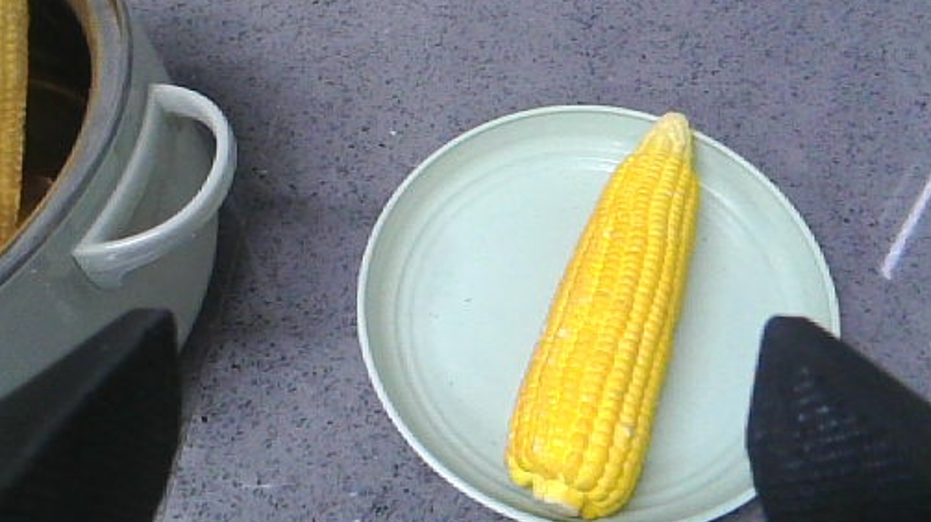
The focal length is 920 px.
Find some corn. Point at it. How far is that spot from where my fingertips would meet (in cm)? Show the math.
Where the fingertips would meet: pixel (483, 377), depth: about 12.0 cm
Corn: pixel (591, 387), depth: about 33.4 cm
Forward = object depth - fingertip depth = 33.4 - 12.0 = 21.4 cm
Right of the fingertips: about 3.9 cm
Down from the fingertips: about 5.7 cm
Total distance = sqrt(forward^2 + right^2 + down^2) = sqrt(21.4^2 + 3.9^2 + 5.7^2) = 22.5 cm
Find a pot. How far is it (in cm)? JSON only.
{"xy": [130, 152], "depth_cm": 30.6}
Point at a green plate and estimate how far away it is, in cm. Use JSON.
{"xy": [471, 243], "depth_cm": 41.6}
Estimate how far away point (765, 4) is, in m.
0.520
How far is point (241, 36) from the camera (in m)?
0.514
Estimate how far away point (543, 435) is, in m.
0.327
